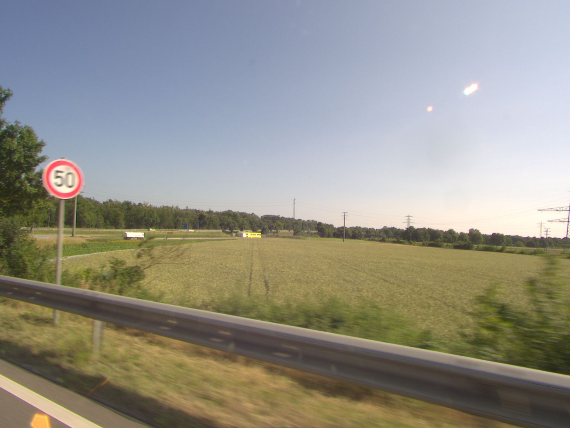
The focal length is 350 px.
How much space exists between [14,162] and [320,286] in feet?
65.2

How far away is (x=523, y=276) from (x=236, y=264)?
1326 inches

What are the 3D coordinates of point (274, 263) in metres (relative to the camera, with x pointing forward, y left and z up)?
(43.61, 1.25, -5.94)

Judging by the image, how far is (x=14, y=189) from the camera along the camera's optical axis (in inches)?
575

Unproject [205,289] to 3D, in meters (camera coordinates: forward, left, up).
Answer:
(24.38, 5.59, -5.08)

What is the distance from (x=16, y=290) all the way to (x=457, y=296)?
83.0 feet

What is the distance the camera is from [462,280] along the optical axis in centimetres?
3372

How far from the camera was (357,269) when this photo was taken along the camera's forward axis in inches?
1634

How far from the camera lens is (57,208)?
15.6 m

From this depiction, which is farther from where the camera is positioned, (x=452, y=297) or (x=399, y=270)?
(x=399, y=270)

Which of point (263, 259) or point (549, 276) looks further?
point (263, 259)

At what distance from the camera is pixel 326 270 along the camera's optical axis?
1515 inches

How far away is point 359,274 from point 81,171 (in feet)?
107

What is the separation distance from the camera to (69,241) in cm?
6415

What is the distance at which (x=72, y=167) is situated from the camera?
18.4 feet

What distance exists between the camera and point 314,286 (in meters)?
26.7

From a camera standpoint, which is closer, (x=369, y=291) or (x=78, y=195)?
(x=78, y=195)

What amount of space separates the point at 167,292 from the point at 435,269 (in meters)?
34.6

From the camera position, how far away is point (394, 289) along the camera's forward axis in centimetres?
2664

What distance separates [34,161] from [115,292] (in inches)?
353

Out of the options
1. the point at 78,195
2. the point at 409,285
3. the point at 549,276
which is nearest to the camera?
the point at 549,276

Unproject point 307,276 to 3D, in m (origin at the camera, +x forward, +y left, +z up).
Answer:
(31.87, -2.06, -5.47)

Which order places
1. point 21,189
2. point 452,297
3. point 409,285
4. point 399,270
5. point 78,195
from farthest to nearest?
1. point 399,270
2. point 409,285
3. point 452,297
4. point 21,189
5. point 78,195
